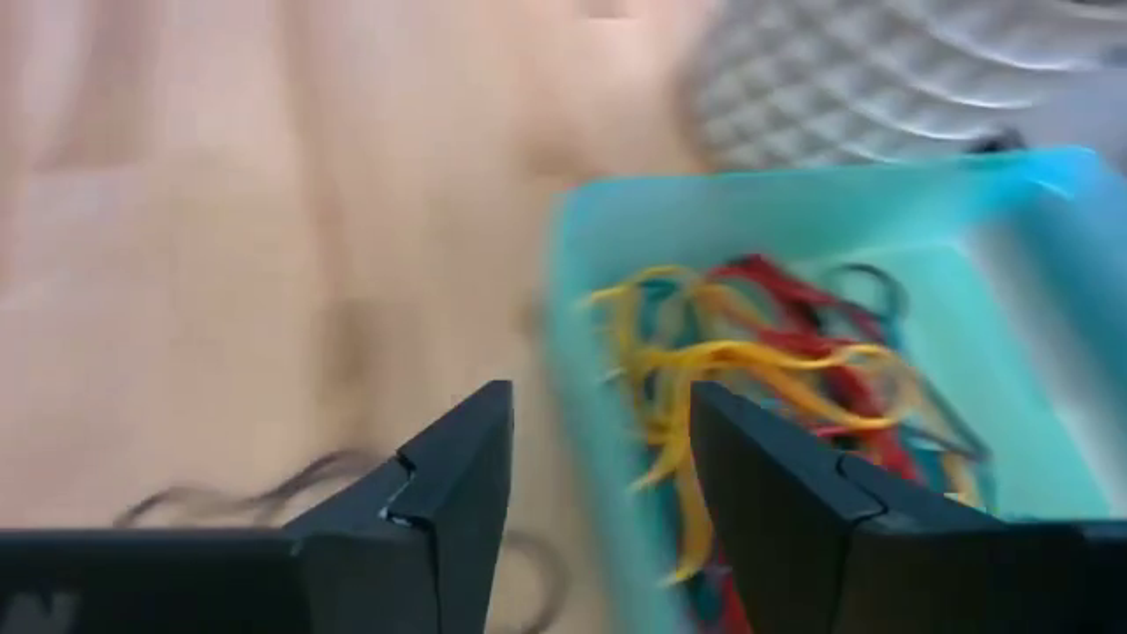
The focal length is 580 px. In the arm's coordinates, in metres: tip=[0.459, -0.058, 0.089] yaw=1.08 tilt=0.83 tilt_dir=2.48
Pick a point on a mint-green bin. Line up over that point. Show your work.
Mint-green bin: at (988, 228)
Going straight down, the gripper lands at: (538, 493)
Offset right in the image: about 0.224 m
Offset up in the image: about 0.132 m
Image right, in the arm's axes = (cos(yaw), sin(yaw)) = (cos(1.08), sin(1.08)) = (0.471, 0.882)
Image up, in the arm's axes = (-sin(yaw), cos(yaw)) = (-0.882, 0.471)
Move = offset right * image right + offset up * image up = 0.224 * (0.471, 0.882) + 0.132 * (-0.882, 0.471) = (-0.011, 0.260) m
Target = tip + move = (0.459, -0.058) + (-0.011, 0.260) = (0.448, 0.202) m
Distance to move = sqrt((-0.011)^2 + 0.260^2) = 0.260 m
Lined up before the move (within 0.02 m)? 0.260 >= 0.02, so no
